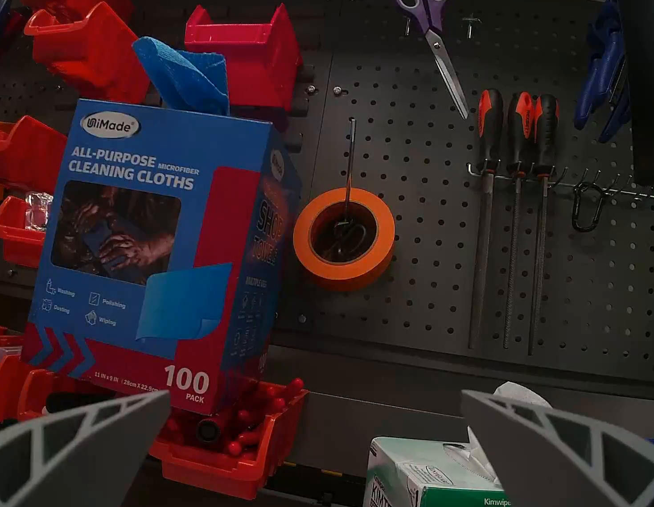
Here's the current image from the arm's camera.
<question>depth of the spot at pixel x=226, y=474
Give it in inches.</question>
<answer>13</answer>
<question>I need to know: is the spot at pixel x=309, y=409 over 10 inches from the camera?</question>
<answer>yes</answer>
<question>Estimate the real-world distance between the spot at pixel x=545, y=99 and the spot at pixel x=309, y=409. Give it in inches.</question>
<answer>18</answer>
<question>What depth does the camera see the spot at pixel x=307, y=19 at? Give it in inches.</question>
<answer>24</answer>
